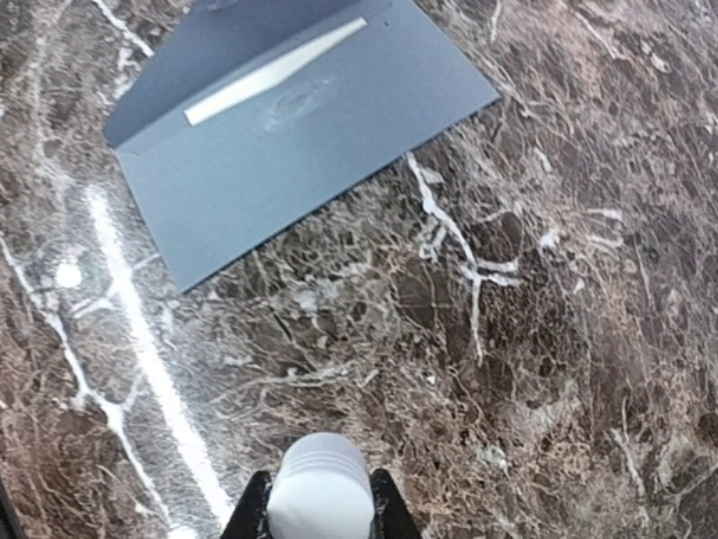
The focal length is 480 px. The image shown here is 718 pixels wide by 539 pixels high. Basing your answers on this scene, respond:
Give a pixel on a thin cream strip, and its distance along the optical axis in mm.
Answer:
(275, 70), 273 mm

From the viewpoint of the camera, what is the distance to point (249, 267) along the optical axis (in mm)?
255

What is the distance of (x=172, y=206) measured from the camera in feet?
0.855

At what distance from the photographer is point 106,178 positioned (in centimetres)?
26.9

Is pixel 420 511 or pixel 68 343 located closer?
pixel 420 511

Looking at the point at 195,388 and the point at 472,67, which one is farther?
the point at 472,67

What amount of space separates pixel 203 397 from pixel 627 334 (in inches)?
9.35

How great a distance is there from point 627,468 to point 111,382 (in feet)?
0.983

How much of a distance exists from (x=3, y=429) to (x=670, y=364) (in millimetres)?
418

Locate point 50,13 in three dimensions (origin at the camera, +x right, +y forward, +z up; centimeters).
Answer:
(-25.8, 30.2, 21.7)

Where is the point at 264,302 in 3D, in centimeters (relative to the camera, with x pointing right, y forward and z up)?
(-5.0, 25.1, -1.8)

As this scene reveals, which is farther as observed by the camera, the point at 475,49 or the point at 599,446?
the point at 475,49

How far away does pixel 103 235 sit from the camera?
0.262 metres

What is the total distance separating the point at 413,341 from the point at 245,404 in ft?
0.311

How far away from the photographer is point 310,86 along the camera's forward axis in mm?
270

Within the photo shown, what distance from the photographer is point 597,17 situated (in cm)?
27.6

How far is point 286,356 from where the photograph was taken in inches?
9.67

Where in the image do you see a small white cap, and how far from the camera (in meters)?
(322, 499), 0.076 meters

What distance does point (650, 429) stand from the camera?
0.229m
